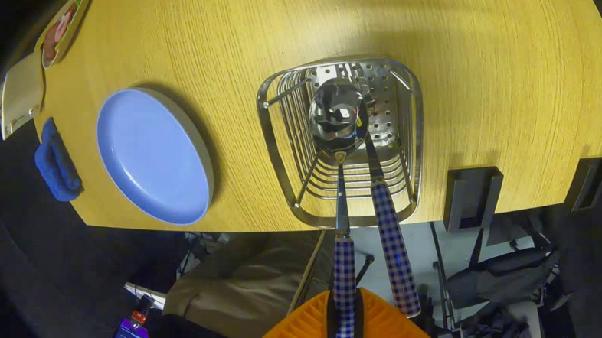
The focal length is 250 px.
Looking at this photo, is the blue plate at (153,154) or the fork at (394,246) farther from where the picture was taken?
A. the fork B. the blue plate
B.

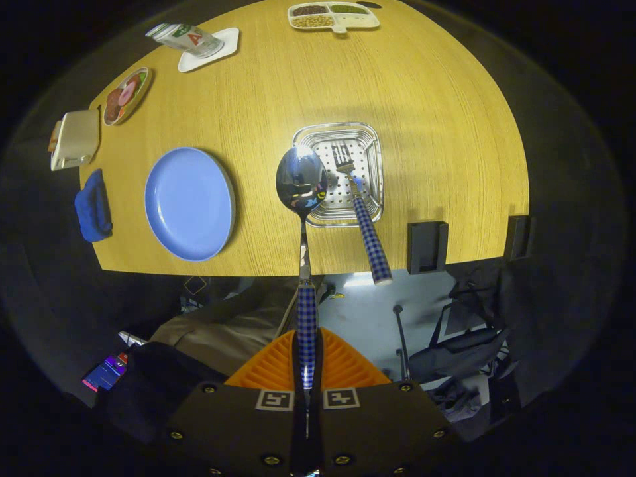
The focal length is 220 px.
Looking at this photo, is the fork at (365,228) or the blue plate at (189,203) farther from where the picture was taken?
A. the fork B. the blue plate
B.

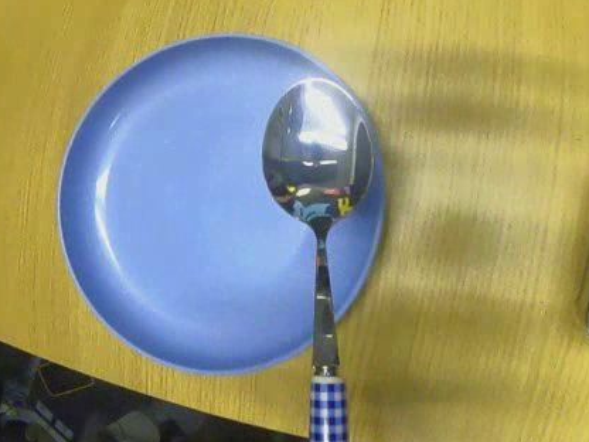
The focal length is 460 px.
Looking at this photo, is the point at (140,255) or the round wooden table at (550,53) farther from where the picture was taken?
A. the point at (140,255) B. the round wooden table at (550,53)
A.

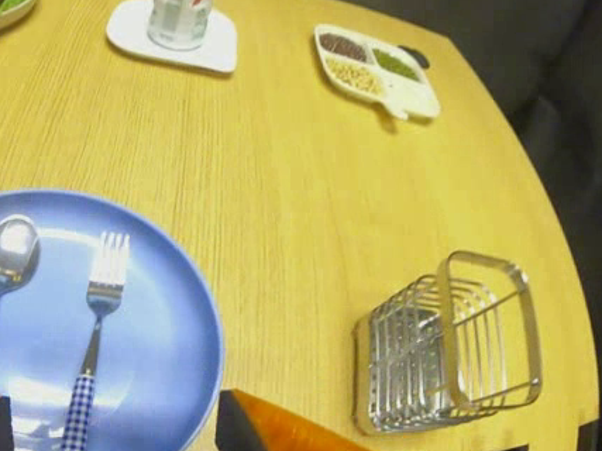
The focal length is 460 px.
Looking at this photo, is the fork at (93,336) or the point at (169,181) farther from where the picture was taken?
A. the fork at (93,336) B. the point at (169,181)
B.

